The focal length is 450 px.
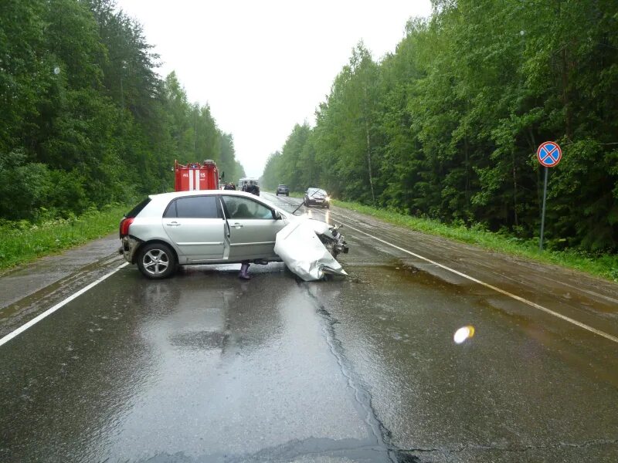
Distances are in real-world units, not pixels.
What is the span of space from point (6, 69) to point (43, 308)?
14.6m

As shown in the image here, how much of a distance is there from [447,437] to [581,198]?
49.8 feet

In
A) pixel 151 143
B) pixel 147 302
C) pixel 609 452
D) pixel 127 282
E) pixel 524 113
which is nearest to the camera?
pixel 609 452

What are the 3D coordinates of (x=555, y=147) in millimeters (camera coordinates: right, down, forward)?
(7149, -2458, 12977)

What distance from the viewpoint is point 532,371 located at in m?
4.35

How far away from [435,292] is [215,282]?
4.01m

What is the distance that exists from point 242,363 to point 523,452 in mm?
2543

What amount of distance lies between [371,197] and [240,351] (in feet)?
135

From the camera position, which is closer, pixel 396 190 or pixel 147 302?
pixel 147 302

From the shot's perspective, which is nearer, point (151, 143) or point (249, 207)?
point (249, 207)

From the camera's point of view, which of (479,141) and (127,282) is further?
(479,141)

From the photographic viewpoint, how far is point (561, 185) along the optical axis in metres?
14.1

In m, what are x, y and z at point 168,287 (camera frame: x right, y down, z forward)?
(-2.48, 0.99, 7.90)

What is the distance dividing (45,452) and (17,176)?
17.0m

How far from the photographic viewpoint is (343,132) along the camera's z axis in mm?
45750

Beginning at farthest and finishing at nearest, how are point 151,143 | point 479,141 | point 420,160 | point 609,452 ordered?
point 151,143
point 420,160
point 479,141
point 609,452

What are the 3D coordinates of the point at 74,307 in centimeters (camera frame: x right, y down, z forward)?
(-345, 112, 657)

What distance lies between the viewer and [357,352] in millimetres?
4789

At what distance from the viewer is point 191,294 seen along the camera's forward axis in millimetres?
7387

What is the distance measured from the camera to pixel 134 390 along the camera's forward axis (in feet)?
12.6

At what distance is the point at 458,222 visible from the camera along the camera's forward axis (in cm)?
2542

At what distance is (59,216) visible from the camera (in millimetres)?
20047

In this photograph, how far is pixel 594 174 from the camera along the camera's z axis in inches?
560
